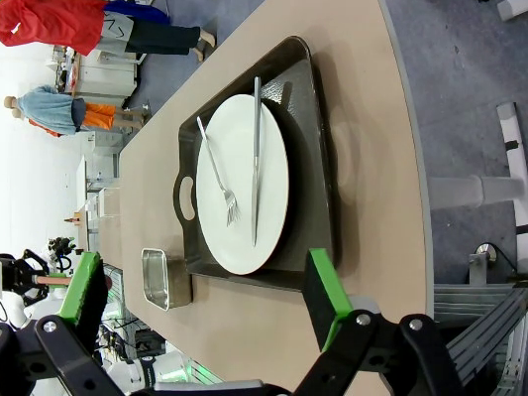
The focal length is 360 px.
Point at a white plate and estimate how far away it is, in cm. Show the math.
Pixel: (229, 130)
Endpoints: (242, 95), (242, 274)
Span in the image = 274 - 95 = 179 px
Physical span ≈ 25.4 cm
Distance from the camera = focal length · physical span / span in the image = 360 · 25.4 / 179 = 51.1 cm
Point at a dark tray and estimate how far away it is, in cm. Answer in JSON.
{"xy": [291, 88], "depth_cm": 44.1}
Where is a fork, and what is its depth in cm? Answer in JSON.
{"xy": [232, 202], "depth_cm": 54.1}
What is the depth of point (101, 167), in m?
4.12
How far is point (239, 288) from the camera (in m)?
0.54
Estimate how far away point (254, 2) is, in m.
2.00
